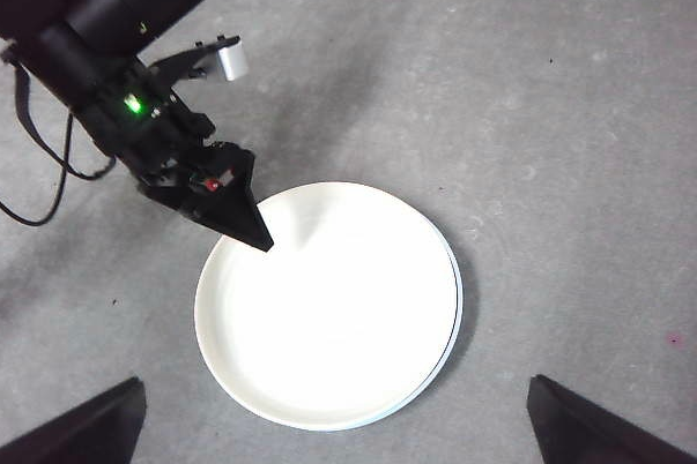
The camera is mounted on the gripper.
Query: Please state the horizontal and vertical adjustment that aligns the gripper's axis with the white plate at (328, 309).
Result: 0.7 cm to the left; 11.5 cm down
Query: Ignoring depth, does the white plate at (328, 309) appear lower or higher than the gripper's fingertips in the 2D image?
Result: higher
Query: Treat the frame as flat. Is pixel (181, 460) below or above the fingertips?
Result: below
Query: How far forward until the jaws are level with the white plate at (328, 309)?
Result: approx. 28.4 cm
